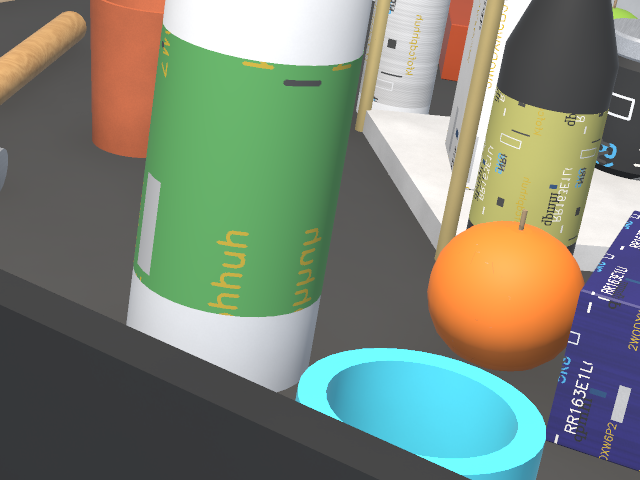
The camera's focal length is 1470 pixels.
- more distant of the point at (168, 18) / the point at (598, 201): the point at (598, 201)
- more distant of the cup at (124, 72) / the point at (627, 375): the cup at (124, 72)
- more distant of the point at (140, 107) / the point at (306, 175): the point at (140, 107)
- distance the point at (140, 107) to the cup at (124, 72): 2.4 centimetres
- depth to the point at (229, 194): 61.9 centimetres
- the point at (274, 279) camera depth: 63.9 centimetres
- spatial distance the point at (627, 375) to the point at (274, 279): 15.9 centimetres
